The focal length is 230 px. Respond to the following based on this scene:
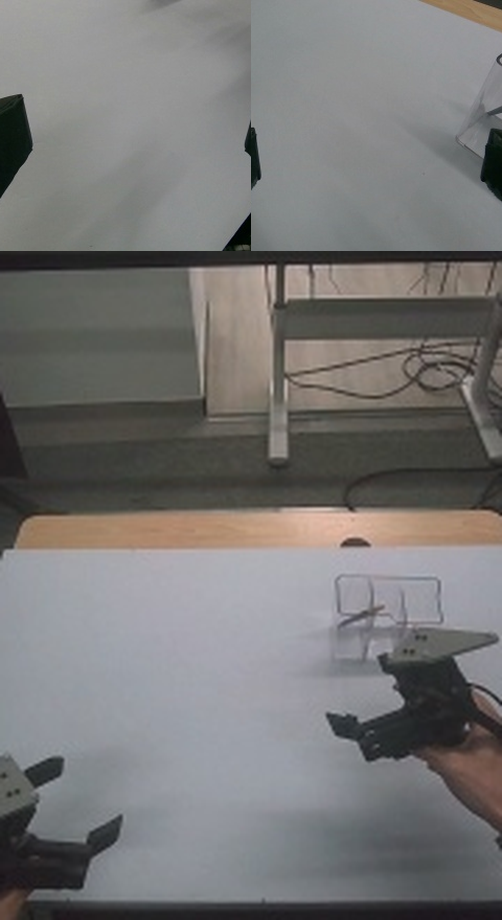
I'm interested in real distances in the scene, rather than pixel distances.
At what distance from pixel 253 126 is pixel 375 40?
0.723 feet

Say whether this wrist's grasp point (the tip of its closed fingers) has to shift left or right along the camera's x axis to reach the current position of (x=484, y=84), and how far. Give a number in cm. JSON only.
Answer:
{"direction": "right", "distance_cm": 8.9}

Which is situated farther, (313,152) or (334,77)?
(334,77)

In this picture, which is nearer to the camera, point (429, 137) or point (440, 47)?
point (429, 137)

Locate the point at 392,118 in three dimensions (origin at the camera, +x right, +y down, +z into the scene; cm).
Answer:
(1.8, -0.8, 26.7)

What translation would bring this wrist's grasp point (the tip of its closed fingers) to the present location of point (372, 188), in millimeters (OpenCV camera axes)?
(2, 54, 106)

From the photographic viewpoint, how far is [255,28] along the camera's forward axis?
378 mm

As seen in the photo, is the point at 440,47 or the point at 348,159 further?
the point at 440,47

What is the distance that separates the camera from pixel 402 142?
0.814 feet

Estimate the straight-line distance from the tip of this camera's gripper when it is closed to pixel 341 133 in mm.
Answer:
146

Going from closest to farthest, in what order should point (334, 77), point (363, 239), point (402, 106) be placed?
1. point (363, 239)
2. point (402, 106)
3. point (334, 77)

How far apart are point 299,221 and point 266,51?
27.0cm

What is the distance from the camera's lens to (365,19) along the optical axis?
391 mm

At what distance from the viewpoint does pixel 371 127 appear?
0.852 feet

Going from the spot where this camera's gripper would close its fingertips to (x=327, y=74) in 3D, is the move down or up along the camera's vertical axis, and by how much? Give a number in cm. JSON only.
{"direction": "up", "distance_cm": 7.7}

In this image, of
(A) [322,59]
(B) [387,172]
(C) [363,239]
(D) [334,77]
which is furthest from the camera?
(A) [322,59]

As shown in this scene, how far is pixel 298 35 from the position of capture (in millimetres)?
365

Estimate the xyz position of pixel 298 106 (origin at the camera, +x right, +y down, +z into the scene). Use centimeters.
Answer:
(-9.8, -2.4, 27.7)

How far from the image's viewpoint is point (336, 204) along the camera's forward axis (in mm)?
208

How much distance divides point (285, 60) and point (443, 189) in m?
0.28

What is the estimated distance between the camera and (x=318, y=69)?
0.32 meters

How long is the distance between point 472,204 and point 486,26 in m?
0.32

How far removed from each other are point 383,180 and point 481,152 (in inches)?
4.02

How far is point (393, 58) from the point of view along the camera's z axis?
1.083 ft

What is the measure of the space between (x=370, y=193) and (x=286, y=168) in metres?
0.09

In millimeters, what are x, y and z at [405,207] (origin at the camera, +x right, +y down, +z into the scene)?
(25, 74, 209)

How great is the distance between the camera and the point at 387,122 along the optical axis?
263 millimetres
